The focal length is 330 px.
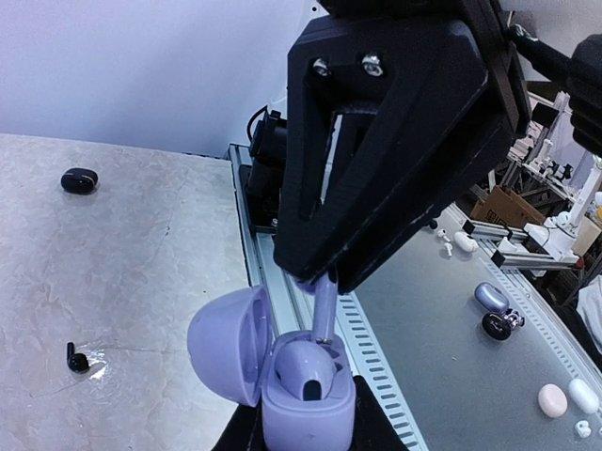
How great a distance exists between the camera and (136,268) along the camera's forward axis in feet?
1.07

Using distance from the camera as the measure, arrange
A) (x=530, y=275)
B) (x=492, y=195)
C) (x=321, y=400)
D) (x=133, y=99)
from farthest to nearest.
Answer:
(x=492, y=195) > (x=530, y=275) > (x=133, y=99) > (x=321, y=400)

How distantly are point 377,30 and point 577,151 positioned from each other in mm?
4350

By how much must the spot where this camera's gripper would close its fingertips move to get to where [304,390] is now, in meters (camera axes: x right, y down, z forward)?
(-0.001, -0.018, -0.033)

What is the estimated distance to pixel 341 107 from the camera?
0.350ft

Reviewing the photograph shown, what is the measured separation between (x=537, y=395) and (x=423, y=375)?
193mm

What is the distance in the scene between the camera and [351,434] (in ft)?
0.20

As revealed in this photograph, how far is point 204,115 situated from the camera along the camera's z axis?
638 mm

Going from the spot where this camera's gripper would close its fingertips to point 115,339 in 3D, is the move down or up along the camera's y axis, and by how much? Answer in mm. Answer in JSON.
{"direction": "down", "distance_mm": 48}

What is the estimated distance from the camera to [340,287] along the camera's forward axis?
0.10 metres

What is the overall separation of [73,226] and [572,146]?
170.86 inches

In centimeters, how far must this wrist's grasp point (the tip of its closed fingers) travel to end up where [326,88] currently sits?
9.7

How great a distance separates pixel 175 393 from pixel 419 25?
0.905 ft

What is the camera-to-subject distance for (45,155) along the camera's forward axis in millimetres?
439

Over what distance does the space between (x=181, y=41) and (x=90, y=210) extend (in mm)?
375

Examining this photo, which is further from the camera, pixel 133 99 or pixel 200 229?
pixel 133 99

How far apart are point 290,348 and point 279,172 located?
16.86 inches

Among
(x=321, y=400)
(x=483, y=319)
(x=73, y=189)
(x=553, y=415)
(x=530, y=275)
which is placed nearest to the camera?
(x=321, y=400)

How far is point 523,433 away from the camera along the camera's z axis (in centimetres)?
26.9

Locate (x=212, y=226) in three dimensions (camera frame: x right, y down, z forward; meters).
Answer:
(-0.119, 0.001, 0.431)

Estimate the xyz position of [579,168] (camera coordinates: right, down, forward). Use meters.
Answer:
(3.332, -0.693, 2.971)

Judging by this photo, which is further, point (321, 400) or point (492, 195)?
point (492, 195)

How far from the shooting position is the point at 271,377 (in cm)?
7.2

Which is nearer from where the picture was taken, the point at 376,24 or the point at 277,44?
the point at 376,24

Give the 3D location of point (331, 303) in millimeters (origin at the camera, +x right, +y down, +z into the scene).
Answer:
(8, 21, 89)

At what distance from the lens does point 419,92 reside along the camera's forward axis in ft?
0.23

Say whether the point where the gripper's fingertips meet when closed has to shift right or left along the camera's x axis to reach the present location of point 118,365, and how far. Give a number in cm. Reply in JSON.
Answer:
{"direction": "left", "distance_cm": 15.2}
